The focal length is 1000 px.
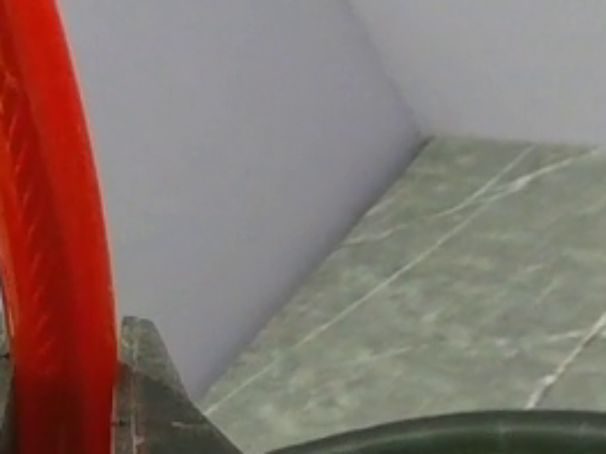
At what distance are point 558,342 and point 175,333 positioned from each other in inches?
12.58

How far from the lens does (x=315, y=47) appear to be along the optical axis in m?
0.89

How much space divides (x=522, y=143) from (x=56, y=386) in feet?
2.55

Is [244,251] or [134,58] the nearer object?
[134,58]

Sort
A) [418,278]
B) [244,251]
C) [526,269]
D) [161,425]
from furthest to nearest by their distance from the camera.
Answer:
[244,251] > [418,278] > [526,269] > [161,425]

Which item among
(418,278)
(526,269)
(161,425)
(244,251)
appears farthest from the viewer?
(244,251)

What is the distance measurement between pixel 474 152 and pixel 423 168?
0.05 metres

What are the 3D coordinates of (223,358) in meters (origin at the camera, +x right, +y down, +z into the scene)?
(-0.071, 0.114, 0.869)

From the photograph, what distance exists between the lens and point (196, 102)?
32.72 inches

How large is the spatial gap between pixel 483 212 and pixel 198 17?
0.28 meters

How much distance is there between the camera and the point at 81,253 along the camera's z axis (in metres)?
0.11

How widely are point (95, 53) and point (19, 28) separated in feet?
2.31

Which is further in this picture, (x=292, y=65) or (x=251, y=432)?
(x=292, y=65)

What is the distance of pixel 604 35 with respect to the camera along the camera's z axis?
71.3 centimetres

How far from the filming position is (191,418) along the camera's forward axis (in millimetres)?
99

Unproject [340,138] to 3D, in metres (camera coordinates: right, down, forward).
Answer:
(0.030, -0.080, 0.915)

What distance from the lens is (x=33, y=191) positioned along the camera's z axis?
0.10 meters

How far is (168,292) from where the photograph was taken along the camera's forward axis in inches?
32.83

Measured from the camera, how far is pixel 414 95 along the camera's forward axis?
93.2 cm

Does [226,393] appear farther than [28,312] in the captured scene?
Yes

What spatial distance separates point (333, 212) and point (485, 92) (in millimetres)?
167

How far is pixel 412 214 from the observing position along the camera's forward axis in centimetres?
86.6

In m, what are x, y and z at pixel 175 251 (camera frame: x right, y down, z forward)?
(-0.109, 0.020, 0.834)
